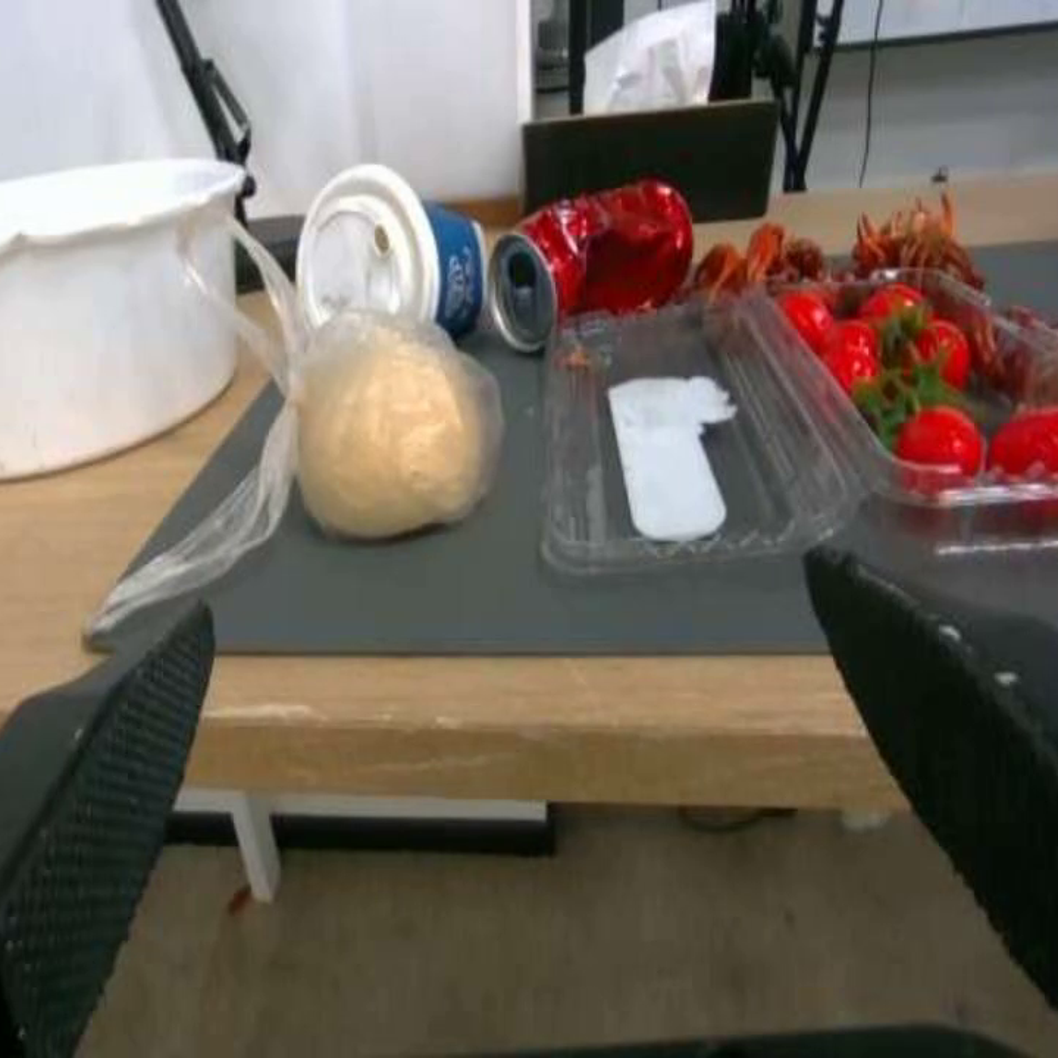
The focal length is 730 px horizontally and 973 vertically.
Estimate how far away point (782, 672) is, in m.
0.212
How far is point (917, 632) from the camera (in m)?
0.092
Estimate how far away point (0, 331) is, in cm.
32.8
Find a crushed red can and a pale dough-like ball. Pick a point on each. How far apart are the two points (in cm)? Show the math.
Crushed red can: at (609, 252), depth ~ 43.5 cm
Pale dough-like ball: at (398, 423), depth ~ 27.3 cm
Gap in the image plane ~ 15.2 cm
Depth gap = 43.5 - 27.3 = 16.2 cm
Straight-line distance = sqrt(gap in the image plane**2 + depth gap**2) = sqrt(15.2**2 + 16.2**2) = 22.2 cm
